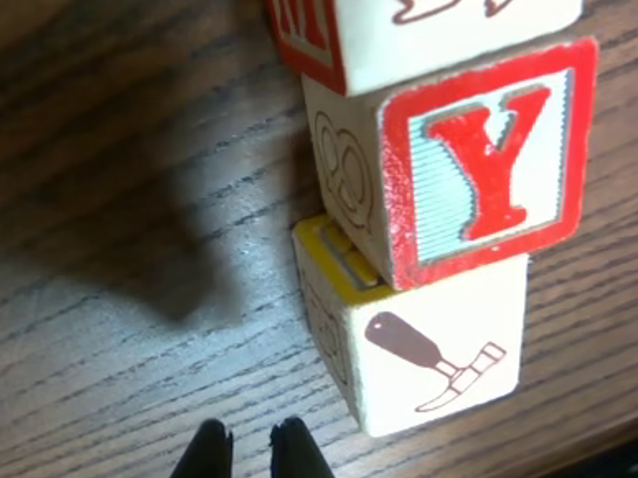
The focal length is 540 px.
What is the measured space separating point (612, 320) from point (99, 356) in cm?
12.8

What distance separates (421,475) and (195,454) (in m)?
0.099

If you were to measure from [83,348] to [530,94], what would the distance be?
0.288 feet

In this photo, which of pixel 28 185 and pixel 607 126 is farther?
pixel 607 126

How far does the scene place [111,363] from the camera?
4.10 inches

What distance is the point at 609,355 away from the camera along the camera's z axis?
0.508 feet

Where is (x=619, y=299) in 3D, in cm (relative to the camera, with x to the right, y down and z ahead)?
(7.5, 1.5, 14.5)

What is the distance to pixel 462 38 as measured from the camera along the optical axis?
0.065 metres

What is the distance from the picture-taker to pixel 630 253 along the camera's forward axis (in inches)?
5.45

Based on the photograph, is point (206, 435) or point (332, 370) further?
point (332, 370)

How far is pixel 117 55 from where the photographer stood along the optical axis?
80 mm

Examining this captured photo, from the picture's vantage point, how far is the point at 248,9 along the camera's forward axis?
0.083 m

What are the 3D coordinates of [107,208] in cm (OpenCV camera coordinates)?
(-3.7, -0.5, 9.0)

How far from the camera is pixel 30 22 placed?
0.241 feet

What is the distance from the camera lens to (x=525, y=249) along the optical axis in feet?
0.276

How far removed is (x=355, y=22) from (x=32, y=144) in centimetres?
5.5

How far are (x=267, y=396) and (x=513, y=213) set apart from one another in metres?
0.070

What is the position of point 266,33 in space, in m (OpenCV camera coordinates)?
(-0.009, -0.033, 0.086)

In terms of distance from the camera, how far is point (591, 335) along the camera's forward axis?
149mm

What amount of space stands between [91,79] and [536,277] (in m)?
0.105

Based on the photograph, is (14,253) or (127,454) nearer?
(14,253)
